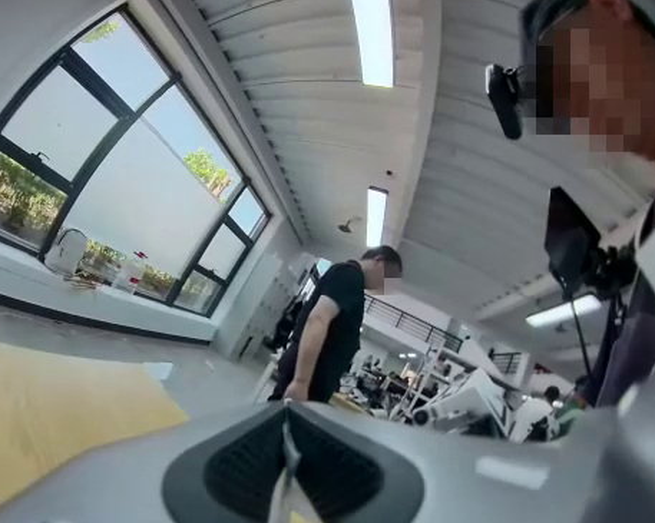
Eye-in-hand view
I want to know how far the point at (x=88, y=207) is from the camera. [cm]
117.4
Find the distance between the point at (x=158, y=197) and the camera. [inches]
71.7
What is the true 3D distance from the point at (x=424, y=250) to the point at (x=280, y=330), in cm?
300.8
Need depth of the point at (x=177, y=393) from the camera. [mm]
1282
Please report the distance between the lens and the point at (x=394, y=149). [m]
1.961
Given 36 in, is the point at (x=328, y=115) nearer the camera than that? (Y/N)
N
